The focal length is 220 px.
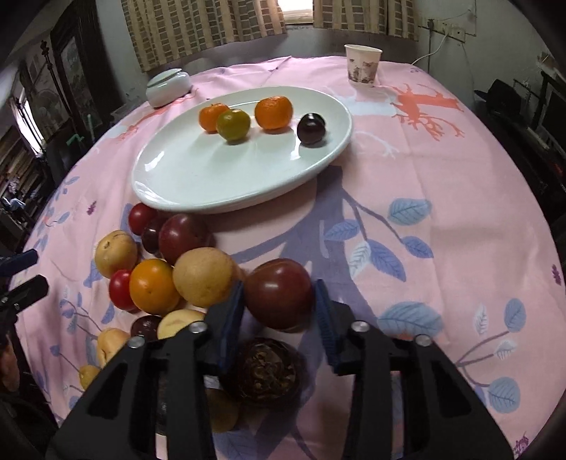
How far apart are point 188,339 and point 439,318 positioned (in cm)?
13.4

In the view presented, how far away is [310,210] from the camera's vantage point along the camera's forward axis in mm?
168

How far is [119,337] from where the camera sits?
0.100 m

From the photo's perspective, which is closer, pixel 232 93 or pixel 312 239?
pixel 312 239

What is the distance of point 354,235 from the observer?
147 millimetres

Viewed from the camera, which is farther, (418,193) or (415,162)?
(415,162)

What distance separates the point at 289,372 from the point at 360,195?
0.139 meters

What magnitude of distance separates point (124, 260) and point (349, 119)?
0.246 metres

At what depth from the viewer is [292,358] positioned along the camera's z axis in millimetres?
97

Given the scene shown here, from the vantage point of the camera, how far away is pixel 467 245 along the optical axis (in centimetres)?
12.1

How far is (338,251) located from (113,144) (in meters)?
0.532

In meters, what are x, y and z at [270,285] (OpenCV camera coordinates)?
(-0.005, 0.027, 0.106)

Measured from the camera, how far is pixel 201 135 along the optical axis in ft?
0.882

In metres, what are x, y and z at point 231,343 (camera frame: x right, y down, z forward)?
(-0.020, 0.046, 0.079)

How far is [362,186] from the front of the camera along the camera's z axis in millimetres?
174

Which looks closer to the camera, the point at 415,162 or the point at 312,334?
the point at 312,334

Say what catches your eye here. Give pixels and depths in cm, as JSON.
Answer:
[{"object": "yellow fruit", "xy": [205, 279], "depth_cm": 11.1}, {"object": "dark red tomato", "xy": [279, 297], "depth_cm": 10.3}, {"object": "plate", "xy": [184, 191], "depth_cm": 20.1}]

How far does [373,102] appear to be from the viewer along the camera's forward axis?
27.2cm
